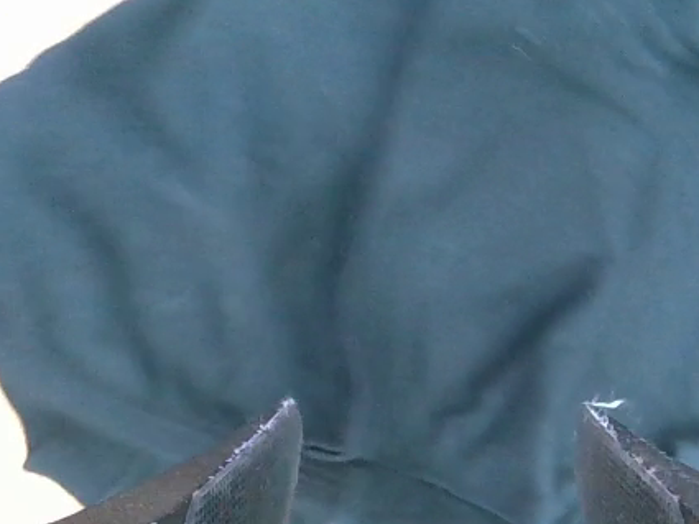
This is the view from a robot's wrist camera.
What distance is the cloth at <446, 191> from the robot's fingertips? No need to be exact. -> The fingertips are 10 centimetres from the cloth at <446, 191>.
